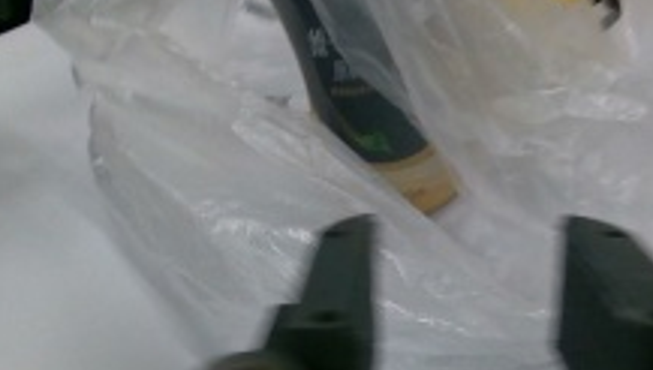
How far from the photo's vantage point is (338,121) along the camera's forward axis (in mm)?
228

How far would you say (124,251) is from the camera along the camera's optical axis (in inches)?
11.62

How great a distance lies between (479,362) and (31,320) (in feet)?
0.618

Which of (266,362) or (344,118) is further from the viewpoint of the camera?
(344,118)

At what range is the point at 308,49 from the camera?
0.216m

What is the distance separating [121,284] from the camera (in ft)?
0.914

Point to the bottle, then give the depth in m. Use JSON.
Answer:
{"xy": [347, 61], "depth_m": 0.211}

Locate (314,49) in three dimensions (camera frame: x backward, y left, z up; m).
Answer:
(-0.215, 0.003, 0.043)

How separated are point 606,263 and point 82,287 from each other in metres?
0.247

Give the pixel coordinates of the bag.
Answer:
(615, 124)

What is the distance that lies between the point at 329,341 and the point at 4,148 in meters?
0.378

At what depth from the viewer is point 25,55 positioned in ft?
1.677

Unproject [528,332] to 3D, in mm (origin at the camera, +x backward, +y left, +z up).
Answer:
(-175, -56, -41)

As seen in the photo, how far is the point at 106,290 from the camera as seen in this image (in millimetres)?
278

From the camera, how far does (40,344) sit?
26.4cm

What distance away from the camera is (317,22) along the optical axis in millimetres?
208

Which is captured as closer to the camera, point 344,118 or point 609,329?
point 609,329
